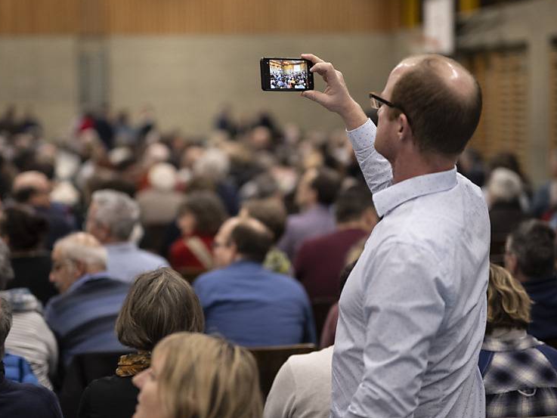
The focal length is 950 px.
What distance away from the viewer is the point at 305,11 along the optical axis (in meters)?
23.2

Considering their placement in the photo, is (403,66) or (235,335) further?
(235,335)

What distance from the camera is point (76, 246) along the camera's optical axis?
16.3ft

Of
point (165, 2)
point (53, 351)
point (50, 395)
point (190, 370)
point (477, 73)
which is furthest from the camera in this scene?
point (165, 2)

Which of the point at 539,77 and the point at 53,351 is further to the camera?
the point at 539,77

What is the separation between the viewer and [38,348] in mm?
4106

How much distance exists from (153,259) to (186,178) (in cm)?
552

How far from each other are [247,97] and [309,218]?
16.3m

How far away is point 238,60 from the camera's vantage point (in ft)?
75.9

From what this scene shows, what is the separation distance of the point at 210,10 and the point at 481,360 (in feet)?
67.2

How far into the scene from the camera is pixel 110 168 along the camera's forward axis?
11.8 meters

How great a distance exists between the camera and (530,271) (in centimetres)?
413

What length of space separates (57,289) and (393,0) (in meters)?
18.4

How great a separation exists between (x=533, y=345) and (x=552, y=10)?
37.6 ft

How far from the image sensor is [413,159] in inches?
80.3

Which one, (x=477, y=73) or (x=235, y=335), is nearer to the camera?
(x=235, y=335)

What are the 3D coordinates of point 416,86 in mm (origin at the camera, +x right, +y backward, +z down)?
(288, -1971, -255)

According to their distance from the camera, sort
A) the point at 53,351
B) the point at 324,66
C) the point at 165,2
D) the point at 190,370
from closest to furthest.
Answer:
the point at 190,370, the point at 324,66, the point at 53,351, the point at 165,2

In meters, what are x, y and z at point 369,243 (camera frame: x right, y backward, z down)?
(0.20, -2.04, 0.07)

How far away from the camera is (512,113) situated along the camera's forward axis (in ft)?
52.5

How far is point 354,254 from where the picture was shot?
14.6 ft

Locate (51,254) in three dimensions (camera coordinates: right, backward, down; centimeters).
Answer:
(-138, -573, 27)

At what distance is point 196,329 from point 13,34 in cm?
2084
